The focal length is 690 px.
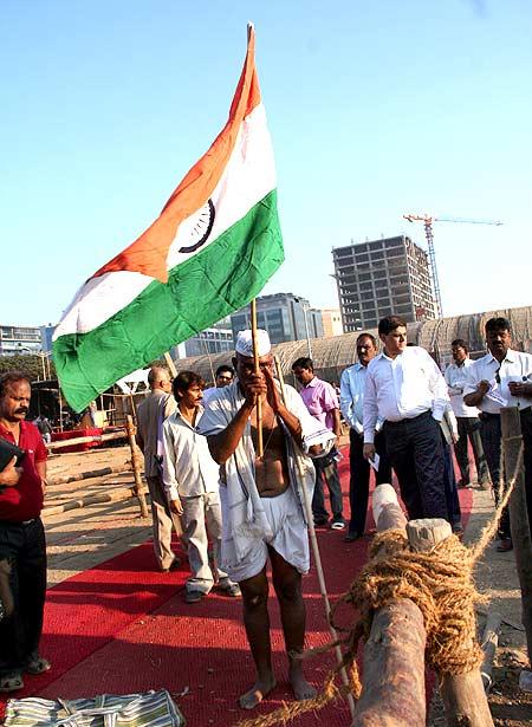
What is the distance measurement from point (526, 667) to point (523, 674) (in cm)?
23

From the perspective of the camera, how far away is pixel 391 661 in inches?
59.1

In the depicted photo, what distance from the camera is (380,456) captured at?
6578 millimetres

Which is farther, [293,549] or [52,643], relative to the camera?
[52,643]

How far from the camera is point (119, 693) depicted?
4.17m

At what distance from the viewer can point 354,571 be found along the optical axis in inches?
229

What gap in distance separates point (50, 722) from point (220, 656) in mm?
1181

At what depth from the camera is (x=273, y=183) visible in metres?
3.82

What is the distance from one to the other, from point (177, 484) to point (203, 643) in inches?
59.0

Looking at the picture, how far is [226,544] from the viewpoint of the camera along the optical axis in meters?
3.74

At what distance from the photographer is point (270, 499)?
3781 mm

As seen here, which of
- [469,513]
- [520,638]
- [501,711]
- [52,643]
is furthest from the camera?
[469,513]

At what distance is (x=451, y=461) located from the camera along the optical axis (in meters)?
6.67

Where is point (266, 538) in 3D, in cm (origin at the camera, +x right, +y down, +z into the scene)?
(0, 95, 375)

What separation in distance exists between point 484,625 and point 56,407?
39441mm

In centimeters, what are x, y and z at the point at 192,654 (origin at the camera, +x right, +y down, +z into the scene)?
(-49, 195, 461)

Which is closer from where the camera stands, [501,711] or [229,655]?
[501,711]

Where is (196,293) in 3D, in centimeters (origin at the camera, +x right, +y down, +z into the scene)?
(-37, -37, 365)

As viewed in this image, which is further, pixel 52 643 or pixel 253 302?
pixel 52 643

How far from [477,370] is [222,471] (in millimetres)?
3360

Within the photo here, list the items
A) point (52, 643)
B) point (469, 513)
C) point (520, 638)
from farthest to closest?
1. point (469, 513)
2. point (52, 643)
3. point (520, 638)

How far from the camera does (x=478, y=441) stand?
9312mm

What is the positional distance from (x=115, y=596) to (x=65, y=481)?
4.53 meters
